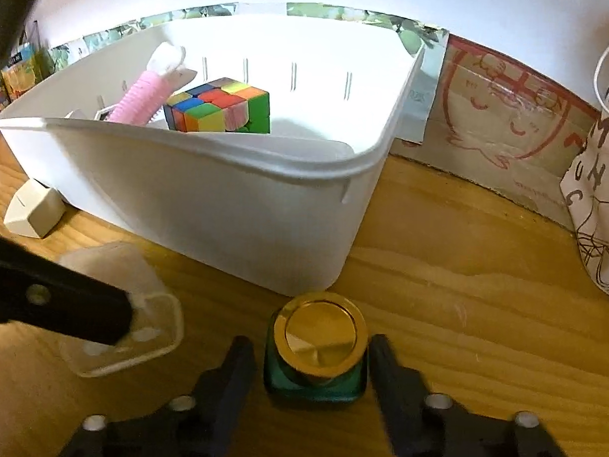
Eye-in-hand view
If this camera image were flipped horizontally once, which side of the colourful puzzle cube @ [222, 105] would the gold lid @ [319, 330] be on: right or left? left
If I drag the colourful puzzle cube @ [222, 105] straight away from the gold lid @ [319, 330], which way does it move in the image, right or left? left
